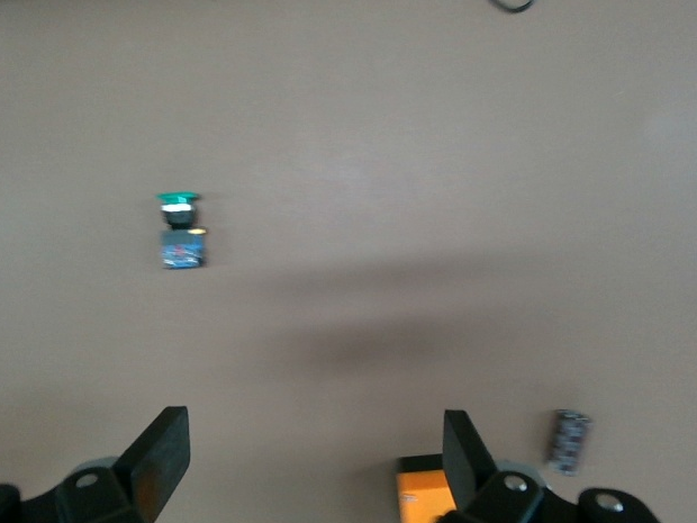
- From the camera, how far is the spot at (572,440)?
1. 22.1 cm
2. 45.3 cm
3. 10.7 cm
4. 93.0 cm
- 2.
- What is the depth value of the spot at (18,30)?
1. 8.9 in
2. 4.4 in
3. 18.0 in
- 3.
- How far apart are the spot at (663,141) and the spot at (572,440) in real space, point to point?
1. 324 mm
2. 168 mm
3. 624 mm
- 1.
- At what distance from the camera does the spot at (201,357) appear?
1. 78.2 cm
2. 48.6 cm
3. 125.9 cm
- 2.
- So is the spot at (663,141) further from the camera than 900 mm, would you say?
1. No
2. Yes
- 1.
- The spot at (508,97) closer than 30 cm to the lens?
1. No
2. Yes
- 1.
